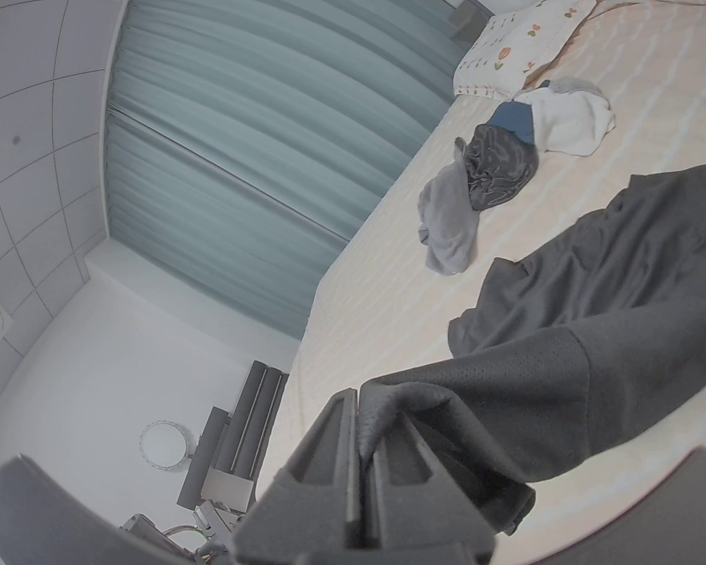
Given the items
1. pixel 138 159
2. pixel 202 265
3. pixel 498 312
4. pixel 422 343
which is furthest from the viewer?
pixel 202 265

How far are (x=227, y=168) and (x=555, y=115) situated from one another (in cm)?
194.5

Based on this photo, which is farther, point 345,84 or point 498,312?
point 345,84

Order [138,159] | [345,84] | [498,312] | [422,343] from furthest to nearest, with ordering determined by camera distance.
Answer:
[138,159], [345,84], [422,343], [498,312]

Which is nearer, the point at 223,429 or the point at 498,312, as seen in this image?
the point at 498,312

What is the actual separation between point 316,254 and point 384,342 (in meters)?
1.52

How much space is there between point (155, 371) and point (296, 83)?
3.02 meters

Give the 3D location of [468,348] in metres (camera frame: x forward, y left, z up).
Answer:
(0.317, -0.159, -0.093)

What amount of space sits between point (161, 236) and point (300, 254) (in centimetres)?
158.9

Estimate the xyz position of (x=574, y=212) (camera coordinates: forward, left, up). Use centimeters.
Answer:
(26.9, -32.2, 9.5)

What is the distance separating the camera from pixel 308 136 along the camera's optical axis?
4.641 ft

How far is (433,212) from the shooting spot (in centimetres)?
47.5

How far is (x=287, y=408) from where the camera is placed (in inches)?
41.30

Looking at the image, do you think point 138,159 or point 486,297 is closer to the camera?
point 486,297

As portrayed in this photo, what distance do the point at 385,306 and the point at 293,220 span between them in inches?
54.54

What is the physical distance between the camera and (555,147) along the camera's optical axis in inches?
12.15

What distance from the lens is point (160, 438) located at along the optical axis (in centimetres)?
183.6

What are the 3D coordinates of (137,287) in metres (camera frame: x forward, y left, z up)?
(2.187, 2.404, -0.094)

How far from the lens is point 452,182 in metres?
0.46

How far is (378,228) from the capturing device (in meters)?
1.13

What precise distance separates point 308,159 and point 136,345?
273.8 cm

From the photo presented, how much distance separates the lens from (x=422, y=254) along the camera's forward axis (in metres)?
0.64

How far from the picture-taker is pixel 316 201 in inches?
67.94
